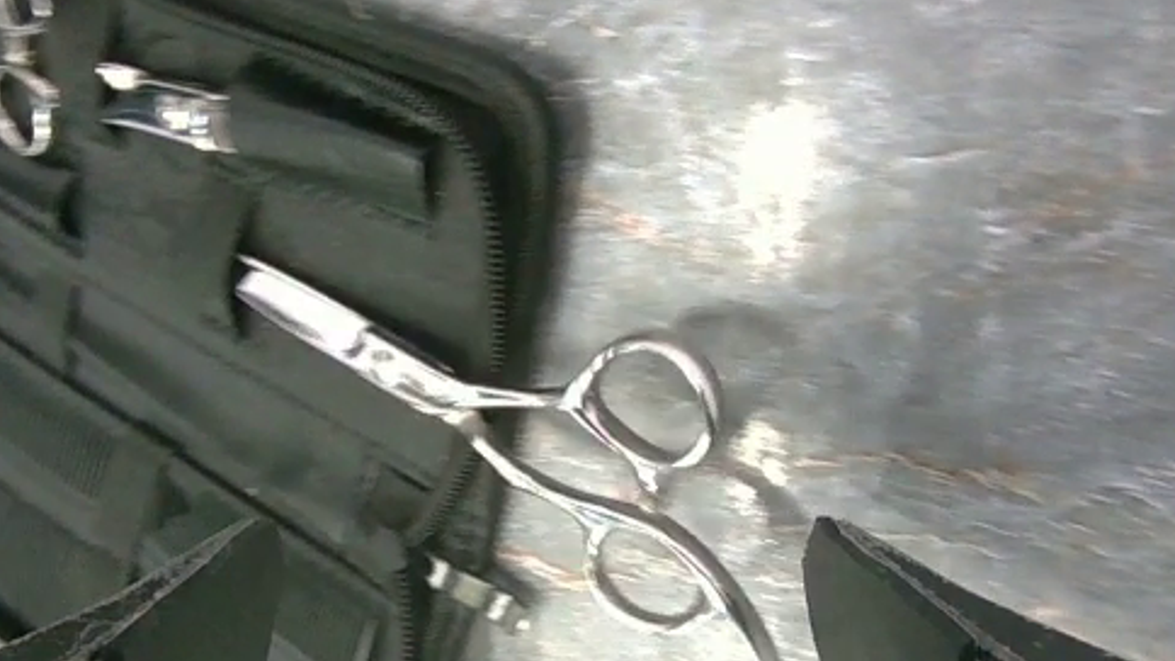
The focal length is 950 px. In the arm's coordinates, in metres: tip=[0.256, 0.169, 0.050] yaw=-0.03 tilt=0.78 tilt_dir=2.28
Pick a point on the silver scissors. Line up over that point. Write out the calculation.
Silver scissors: at (18, 20)
Spot straight below the gripper: (664, 463)
Offset right in the image ≈ -0.180 m
Offset up in the image ≈ 0.087 m
Image right, in the arm's axes = (cos(yaw), sin(yaw)) = (cos(-0.03), sin(-0.03)) = (1.000, -0.030)
Image up, in the arm's axes = (-sin(yaw), cos(yaw)) = (0.030, 1.000)
Move = offset right * image right + offset up * image up = -0.180 * (1.000, -0.030) + 0.087 * (0.030, 1.000) = (-0.177, 0.092) m
Target = tip + move = (0.256, 0.169) + (-0.177, 0.092) = (0.079, 0.261) m
Length of the move = sqrt((-0.177)^2 + 0.092^2) = 0.199 m
Lined up to begin with (within 0.02 m)? 0.199 >= 0.02, so no
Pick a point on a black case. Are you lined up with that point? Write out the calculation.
Black case: at (93, 409)
Spot straight below the gripper: (664, 463)
Offset right in the image ≈ -0.176 m
Offset up in the image ≈ -0.016 m, ignoring height (the point only appears above the landing spot because of the viewpoint)
Image right, in the arm's axes = (cos(yaw), sin(yaw)) = (cos(-0.03), sin(-0.03)) = (1.000, -0.030)
Image up, in the arm's axes = (-sin(yaw), cos(yaw)) = (0.030, 1.000)
Move = offset right * image right + offset up * image up = -0.176 * (1.000, -0.030) + (-0.016) * (0.030, 1.000) = (-0.176, -0.011) m
Target = tip + move = (0.256, 0.169) + (-0.176, -0.011) = (0.080, 0.158) m
Length of the move = sqrt((-0.176)^2 + (-0.011)^2) = 0.176 m
Lined up (within 0.02 m)? 0.176 >= 0.02, so no
